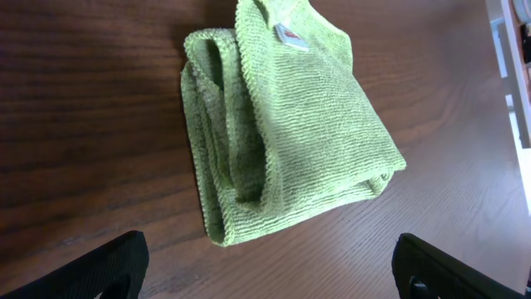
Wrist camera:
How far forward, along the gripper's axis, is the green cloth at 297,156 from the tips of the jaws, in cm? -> 4.7 centimeters
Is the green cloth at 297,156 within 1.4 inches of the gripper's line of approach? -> yep
